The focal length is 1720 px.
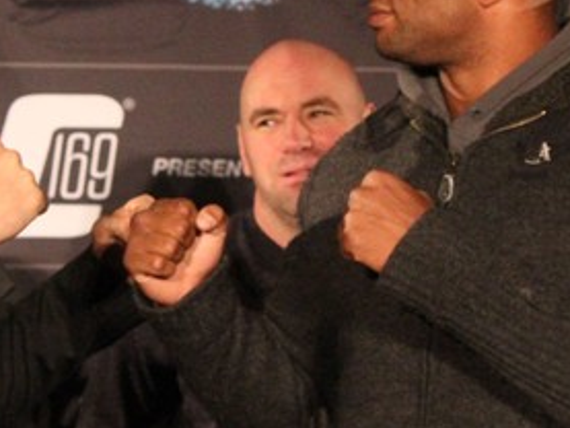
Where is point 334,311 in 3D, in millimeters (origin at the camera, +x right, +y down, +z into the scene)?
(73, 146, 2582)

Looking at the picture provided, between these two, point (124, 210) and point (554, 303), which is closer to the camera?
point (554, 303)

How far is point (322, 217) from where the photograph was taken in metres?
2.68

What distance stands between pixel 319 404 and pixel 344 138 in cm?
44

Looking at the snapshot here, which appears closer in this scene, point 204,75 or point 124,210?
point 124,210

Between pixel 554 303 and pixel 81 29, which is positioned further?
pixel 81 29

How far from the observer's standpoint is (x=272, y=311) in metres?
2.67

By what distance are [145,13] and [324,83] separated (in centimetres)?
45

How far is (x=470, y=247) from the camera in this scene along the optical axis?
2.19 meters

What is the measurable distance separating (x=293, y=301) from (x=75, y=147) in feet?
4.16

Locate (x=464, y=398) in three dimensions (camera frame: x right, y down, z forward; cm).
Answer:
(24, 24, 231)

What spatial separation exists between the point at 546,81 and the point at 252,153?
1316 millimetres

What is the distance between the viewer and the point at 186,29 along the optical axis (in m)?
3.84

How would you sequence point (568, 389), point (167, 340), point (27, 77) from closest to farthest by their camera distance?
point (568, 389)
point (167, 340)
point (27, 77)

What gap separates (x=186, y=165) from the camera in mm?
3834

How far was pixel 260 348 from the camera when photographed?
8.35 ft

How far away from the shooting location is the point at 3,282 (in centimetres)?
216

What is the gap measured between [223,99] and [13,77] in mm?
468

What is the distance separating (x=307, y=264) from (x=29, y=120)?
1.31 meters

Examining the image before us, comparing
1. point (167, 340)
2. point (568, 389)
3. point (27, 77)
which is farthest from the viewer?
point (27, 77)

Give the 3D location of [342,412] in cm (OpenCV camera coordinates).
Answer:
(8, 28, 247)

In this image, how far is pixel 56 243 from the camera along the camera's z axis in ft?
12.4

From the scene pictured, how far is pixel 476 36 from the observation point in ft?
8.31
